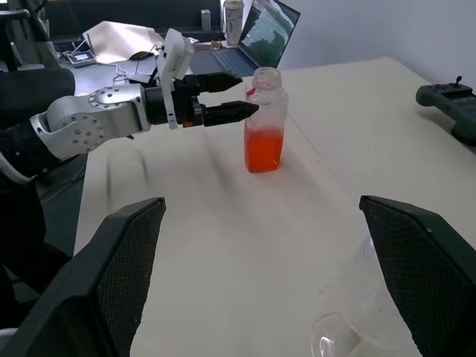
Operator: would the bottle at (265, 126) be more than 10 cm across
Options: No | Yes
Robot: No
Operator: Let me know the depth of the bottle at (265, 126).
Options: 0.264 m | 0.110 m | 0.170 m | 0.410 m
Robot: 0.410 m
